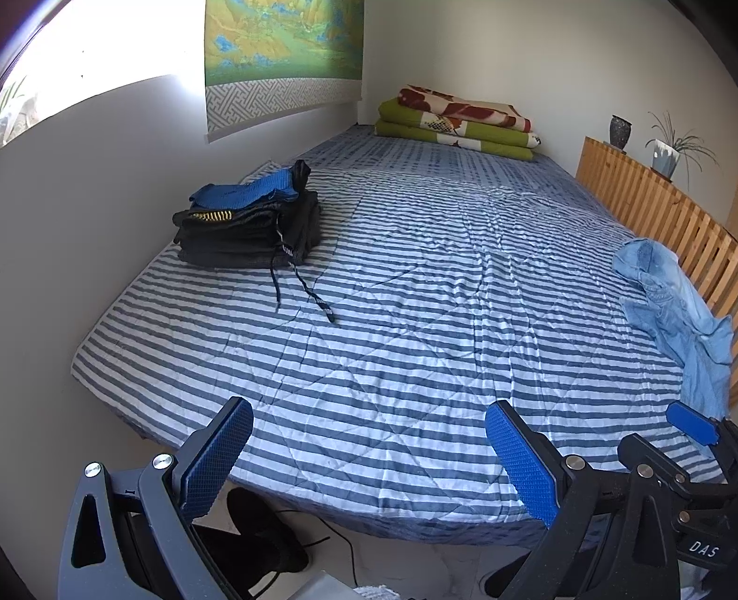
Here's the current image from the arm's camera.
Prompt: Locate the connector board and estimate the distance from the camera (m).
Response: This image doesn't seem to have a connector board in it.

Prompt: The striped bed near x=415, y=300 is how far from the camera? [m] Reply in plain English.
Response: About 0.467 meters.

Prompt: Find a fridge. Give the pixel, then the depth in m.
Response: I don't see the fridge anywhere in the frame.

